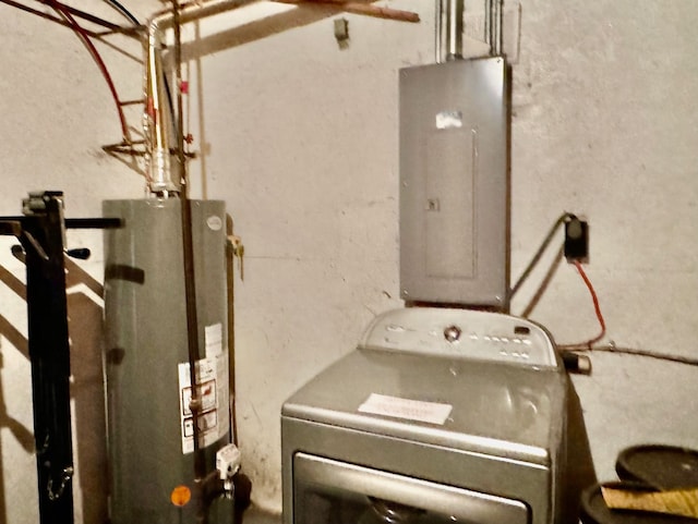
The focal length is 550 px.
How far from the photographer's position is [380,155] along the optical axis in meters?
1.52

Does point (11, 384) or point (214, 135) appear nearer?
point (11, 384)

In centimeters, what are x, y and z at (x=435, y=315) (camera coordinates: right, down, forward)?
(22, 13, 137)

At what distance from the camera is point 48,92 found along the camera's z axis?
151 cm

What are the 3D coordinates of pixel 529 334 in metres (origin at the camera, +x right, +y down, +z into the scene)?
(0.42, 0.17, 1.26)

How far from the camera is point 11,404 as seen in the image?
56.9 inches

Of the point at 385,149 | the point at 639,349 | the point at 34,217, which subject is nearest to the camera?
the point at 34,217

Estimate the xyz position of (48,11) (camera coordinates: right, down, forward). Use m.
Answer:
(-0.83, -0.69, 1.51)

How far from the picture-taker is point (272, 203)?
1705 mm

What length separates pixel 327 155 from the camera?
5.25 ft

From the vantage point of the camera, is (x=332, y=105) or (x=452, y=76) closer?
(x=452, y=76)

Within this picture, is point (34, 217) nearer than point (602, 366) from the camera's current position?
Yes

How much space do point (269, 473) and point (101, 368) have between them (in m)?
0.63

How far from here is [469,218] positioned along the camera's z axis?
1350mm

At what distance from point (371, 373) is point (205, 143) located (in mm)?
1024

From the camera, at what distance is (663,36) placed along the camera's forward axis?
1.20 meters

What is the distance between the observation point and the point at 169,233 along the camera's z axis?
1.41 meters

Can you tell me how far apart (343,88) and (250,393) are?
1022 mm

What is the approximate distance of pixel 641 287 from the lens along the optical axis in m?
1.26

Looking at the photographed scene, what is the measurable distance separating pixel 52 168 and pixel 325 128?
77cm

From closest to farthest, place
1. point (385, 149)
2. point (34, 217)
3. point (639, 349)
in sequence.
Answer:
point (34, 217), point (639, 349), point (385, 149)

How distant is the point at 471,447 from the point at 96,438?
1.27m

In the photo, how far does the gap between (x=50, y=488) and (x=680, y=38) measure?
5.31 ft
